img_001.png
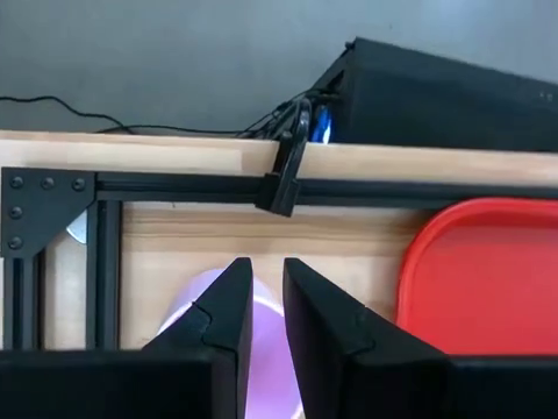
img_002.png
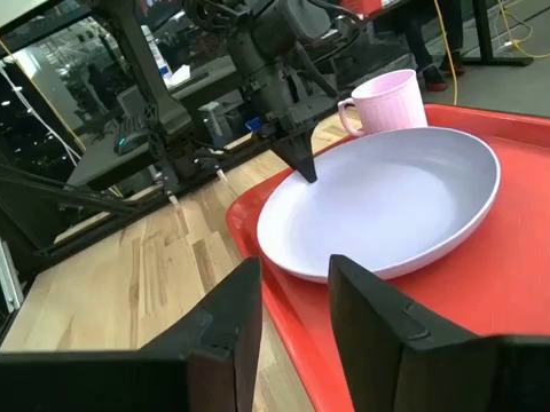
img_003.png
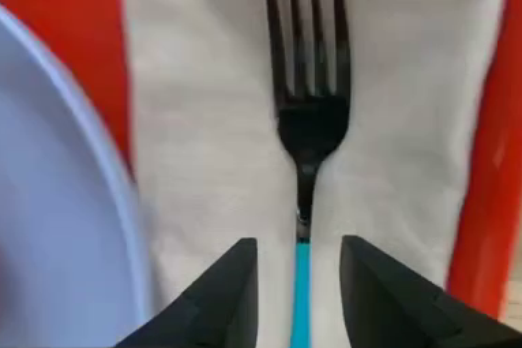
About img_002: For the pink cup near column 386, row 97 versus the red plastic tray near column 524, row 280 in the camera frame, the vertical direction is up.
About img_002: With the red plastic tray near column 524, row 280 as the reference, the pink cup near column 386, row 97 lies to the left in the picture.
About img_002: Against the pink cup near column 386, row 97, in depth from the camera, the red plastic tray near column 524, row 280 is closer.
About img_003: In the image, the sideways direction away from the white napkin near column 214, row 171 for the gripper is right.
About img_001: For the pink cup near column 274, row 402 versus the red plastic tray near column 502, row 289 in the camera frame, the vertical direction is down.
